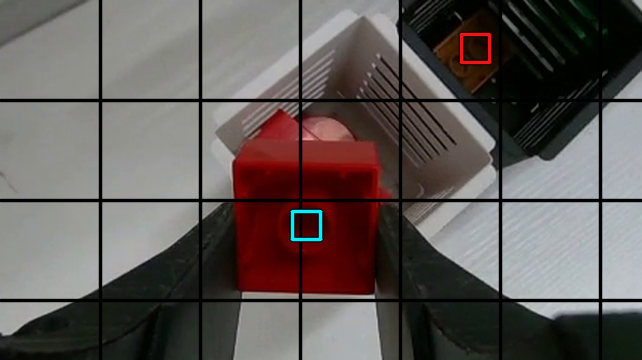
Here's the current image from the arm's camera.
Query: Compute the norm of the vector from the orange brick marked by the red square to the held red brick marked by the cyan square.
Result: 21 cm
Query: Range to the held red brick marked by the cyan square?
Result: 13 cm
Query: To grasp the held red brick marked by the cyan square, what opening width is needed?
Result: 3 cm
